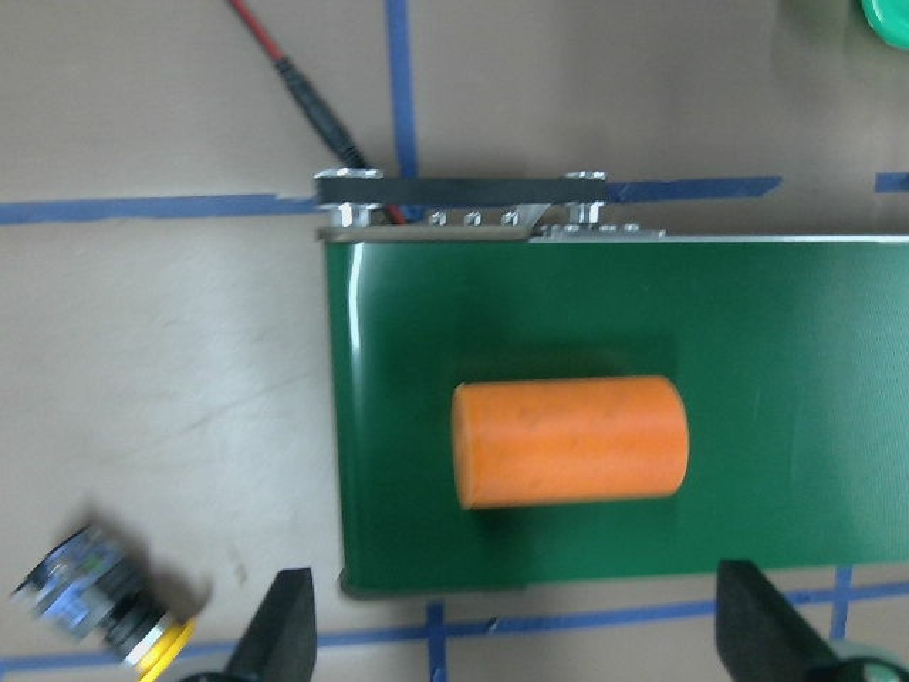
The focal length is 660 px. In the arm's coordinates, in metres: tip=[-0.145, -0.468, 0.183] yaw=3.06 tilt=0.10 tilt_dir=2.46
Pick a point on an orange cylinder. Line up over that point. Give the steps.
Orange cylinder: at (557, 441)
Where the gripper would land: (478, 476)
Offset right in the picture: about 0.028 m
Offset up in the picture: about 0.011 m
Picture right, in the arm's axes = (cos(yaw), sin(yaw)) = (cos(3.06), sin(3.06)) = (-0.997, 0.082)
Picture up, in the arm's axes = (-sin(yaw), cos(yaw)) = (-0.082, -0.997)
Move = offset right * picture right + offset up * picture up = 0.028 * (-0.997, 0.082) + 0.011 * (-0.082, -0.997) = (-0.029, -0.009) m
Target = tip + move = (-0.145, -0.468) + (-0.029, -0.009) = (-0.174, -0.477) m
Distance to move = sqrt((-0.029)^2 + (-0.009)^2) = 0.030 m
Lined up to begin with (within 0.02 m)? 0.030 >= 0.02, so no
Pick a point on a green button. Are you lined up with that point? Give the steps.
Green button: at (885, 24)
Where the gripper would land: (478, 476)
Offset right in the picture: about 0.197 m
Offset up in the picture: about 0.171 m
Picture right, in the arm's axes = (cos(yaw), sin(yaw)) = (cos(3.06), sin(3.06)) = (-0.997, 0.082)
Picture up, in the arm's axes = (-sin(yaw), cos(yaw)) = (-0.082, -0.997)
Move = offset right * picture right + offset up * picture up = 0.197 * (-0.997, 0.082) + 0.171 * (-0.082, -0.997) = (-0.210, -0.154) m
Target = tip + move = (-0.145, -0.468) + (-0.210, -0.154) = (-0.355, -0.622) m
Distance to move = sqrt((-0.210)^2 + (-0.154)^2) = 0.260 m
Lined up (within 0.02 m)? 0.260 >= 0.02, so no
